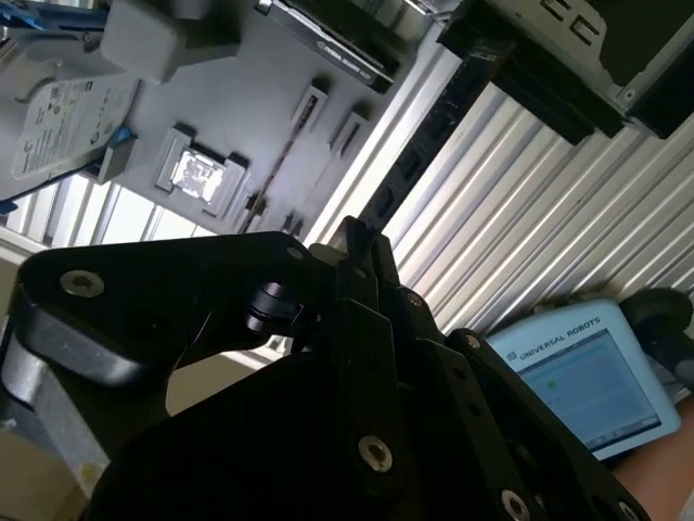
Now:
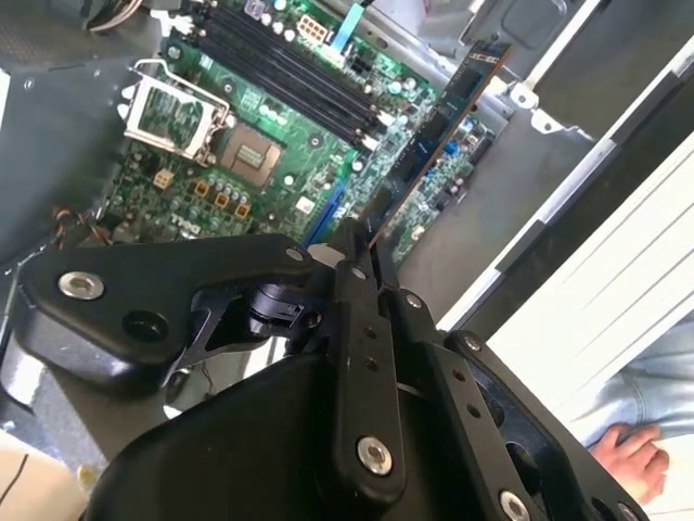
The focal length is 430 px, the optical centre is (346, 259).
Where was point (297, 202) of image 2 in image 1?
out of view
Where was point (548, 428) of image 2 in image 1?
on the gripper
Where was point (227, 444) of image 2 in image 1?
on the gripper
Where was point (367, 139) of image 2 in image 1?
out of view
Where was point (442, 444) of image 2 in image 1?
on the gripper
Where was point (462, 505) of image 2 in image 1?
on the gripper
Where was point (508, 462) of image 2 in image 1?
on the gripper
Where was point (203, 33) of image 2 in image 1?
out of view
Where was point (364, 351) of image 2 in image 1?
on the gripper
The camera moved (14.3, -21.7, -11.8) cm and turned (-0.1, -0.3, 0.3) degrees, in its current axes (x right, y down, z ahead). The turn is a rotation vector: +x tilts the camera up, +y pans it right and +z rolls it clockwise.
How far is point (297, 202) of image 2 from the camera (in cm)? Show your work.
In image 1: out of view, so can't triangulate
Depth by eye ≈ 36.4 cm
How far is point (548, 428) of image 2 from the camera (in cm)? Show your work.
In image 1: it moves with the camera, so can't triangulate
Depth by eye ≈ 9.1 cm
